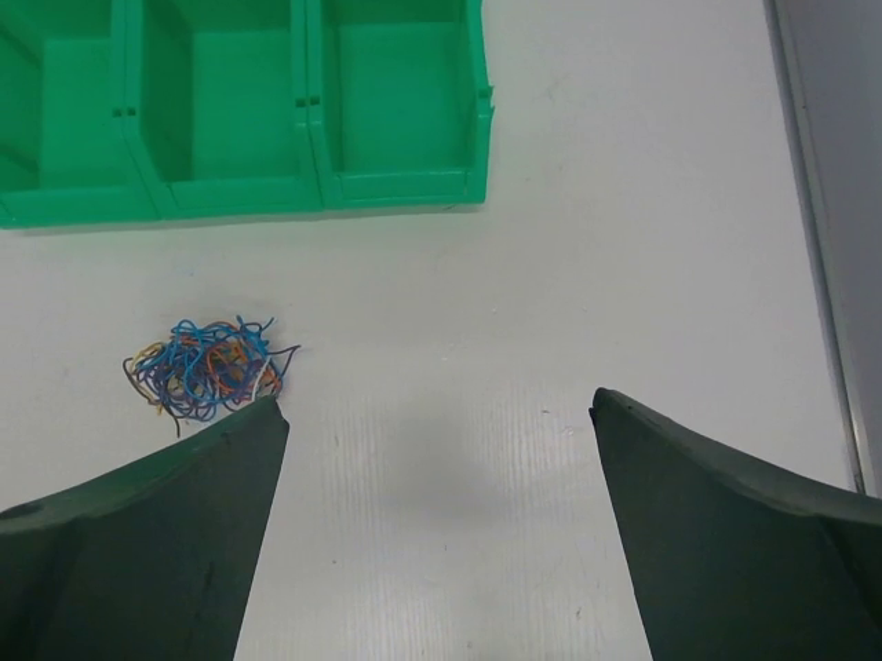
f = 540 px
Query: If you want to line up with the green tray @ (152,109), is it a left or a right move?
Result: I'd say left.
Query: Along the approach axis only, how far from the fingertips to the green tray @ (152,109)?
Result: About 27.2 cm.
